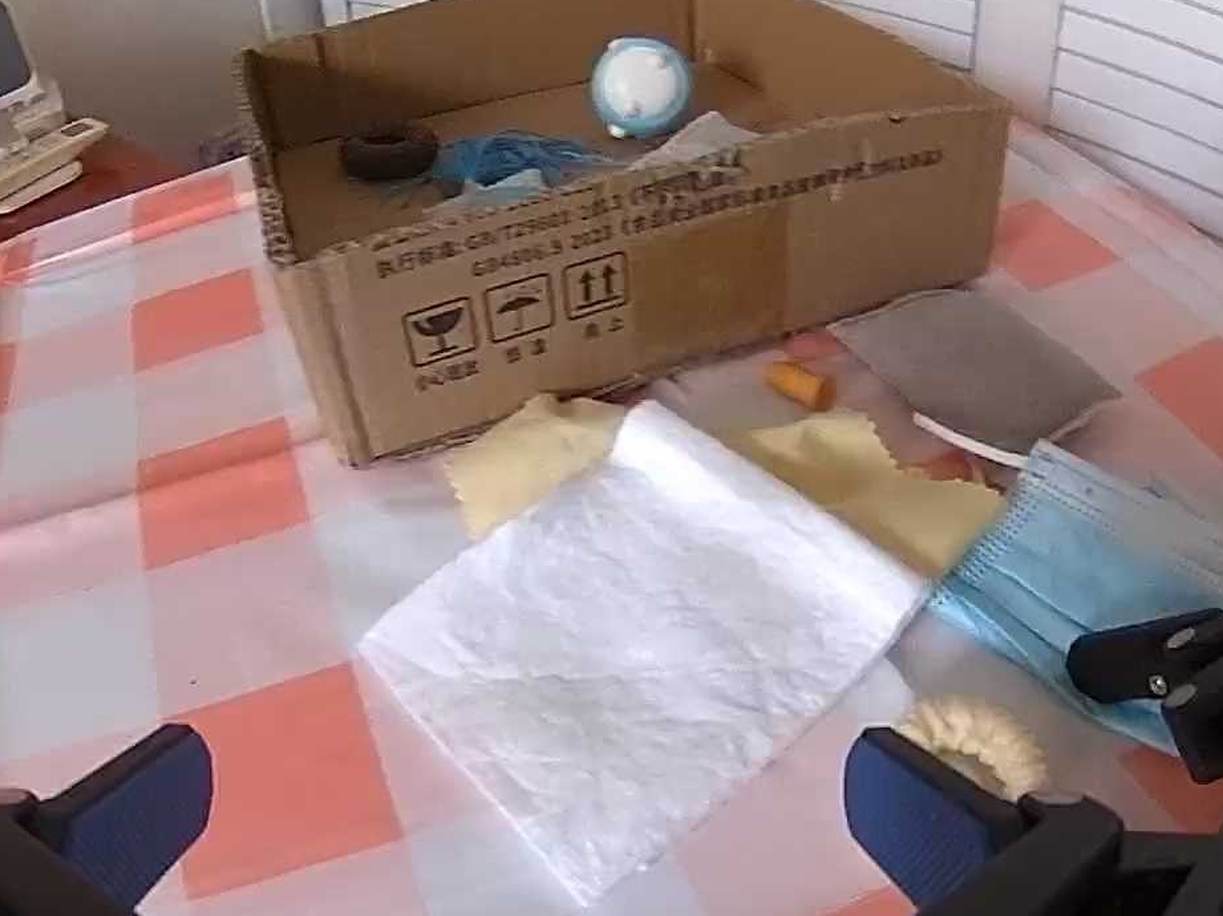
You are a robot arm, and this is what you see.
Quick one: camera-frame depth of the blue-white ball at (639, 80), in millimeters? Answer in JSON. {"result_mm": 401}
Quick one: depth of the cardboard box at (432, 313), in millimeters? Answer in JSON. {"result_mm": 278}
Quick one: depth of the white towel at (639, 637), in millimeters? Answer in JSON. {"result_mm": 247}
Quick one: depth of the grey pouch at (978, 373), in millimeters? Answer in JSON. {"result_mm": 293}
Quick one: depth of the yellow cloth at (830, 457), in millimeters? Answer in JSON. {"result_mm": 272}
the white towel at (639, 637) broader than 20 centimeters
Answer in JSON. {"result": false}
